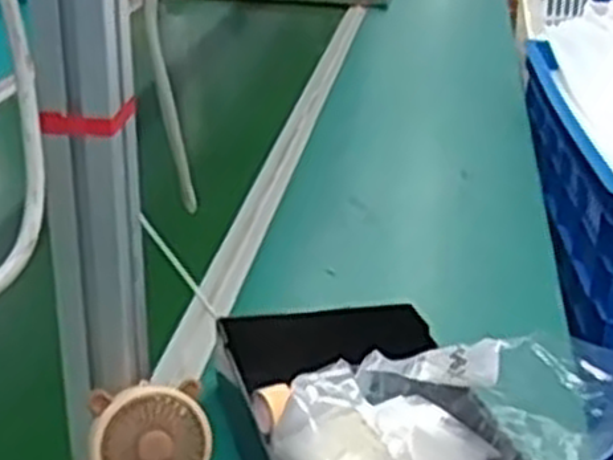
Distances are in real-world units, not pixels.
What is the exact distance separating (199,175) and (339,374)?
1556 millimetres

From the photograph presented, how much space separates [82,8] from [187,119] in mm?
1654

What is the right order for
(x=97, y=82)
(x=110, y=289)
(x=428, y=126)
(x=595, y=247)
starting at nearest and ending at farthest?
(x=97, y=82) → (x=110, y=289) → (x=595, y=247) → (x=428, y=126)

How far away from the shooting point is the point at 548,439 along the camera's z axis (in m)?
0.642

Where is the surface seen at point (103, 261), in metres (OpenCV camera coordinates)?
(-0.115, 0.018, 0.579)

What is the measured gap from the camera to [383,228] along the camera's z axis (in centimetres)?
108.3

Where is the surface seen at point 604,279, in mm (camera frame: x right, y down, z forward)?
(329, 54, 1106)

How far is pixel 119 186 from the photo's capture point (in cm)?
56.4

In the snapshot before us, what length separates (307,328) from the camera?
76.2cm

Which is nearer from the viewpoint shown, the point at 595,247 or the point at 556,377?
the point at 556,377

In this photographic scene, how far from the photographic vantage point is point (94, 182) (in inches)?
21.98

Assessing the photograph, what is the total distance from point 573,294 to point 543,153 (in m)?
0.257

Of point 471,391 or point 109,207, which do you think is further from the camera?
point 471,391

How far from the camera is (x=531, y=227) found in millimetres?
1156

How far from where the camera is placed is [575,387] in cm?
64.6

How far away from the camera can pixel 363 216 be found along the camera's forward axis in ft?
3.565

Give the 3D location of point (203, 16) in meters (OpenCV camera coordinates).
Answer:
(-0.206, -0.427, 2.050)

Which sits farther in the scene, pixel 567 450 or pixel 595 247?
pixel 595 247

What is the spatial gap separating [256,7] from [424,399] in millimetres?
1455

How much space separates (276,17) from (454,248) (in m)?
1.083

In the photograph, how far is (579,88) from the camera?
159.4 cm

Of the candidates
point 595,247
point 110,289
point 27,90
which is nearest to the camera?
point 27,90
